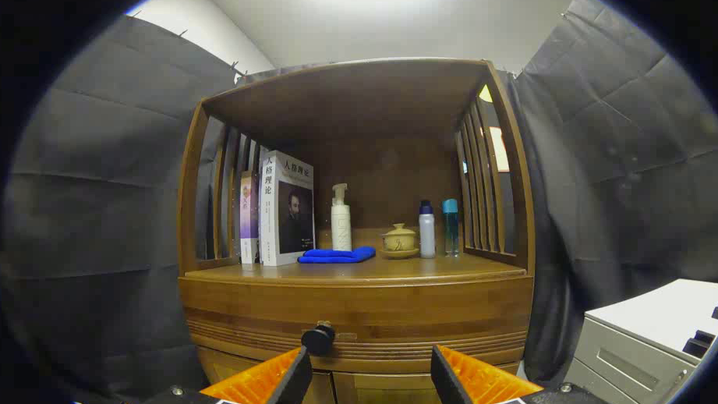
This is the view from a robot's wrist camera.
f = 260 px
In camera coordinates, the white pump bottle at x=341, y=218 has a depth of twenty-three inches.
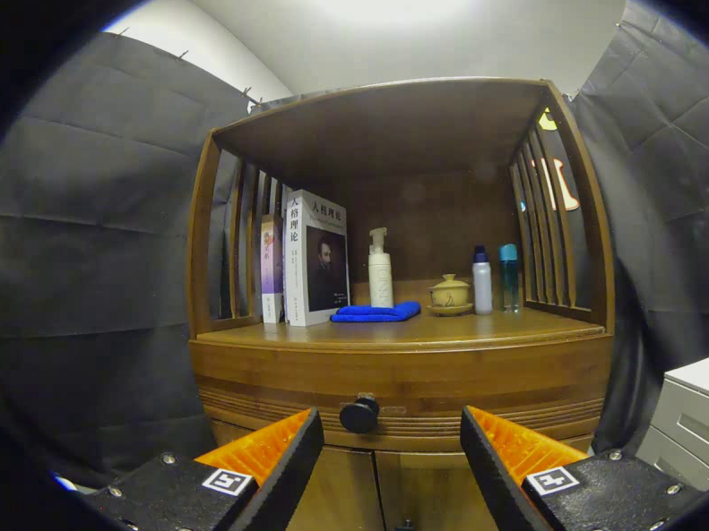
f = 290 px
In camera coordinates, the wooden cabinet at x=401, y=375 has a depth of eleven inches.
